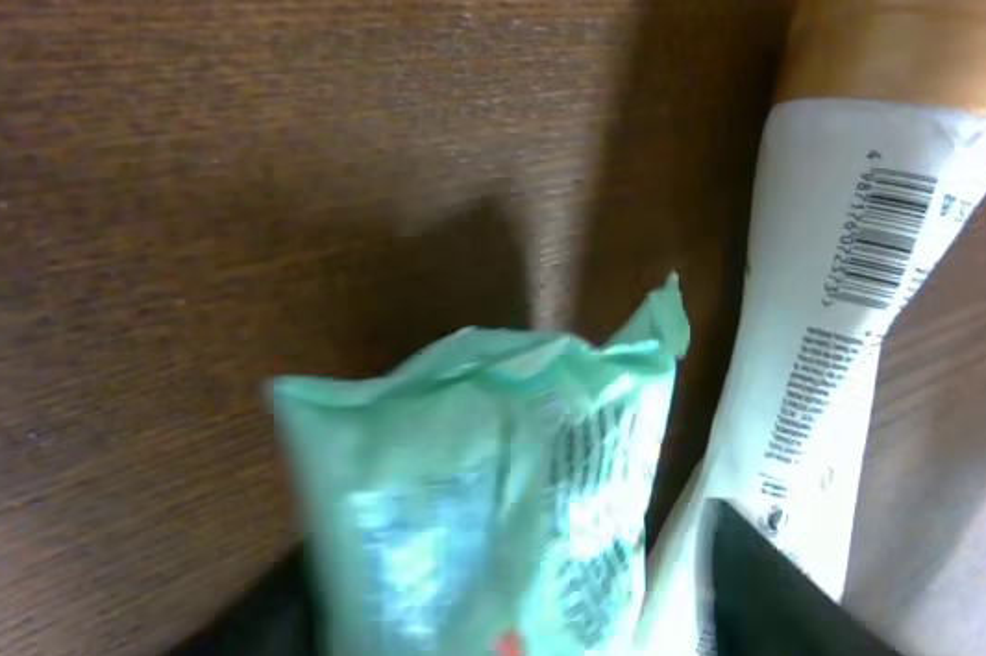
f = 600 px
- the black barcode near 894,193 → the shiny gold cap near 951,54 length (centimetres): 2.6
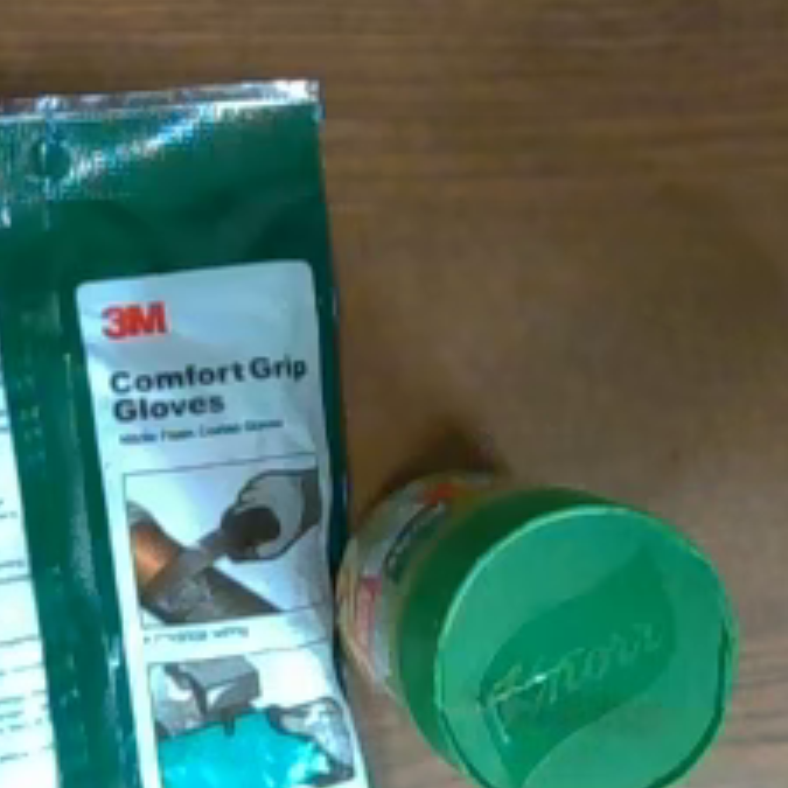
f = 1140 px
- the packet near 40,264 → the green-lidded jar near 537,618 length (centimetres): 14.2
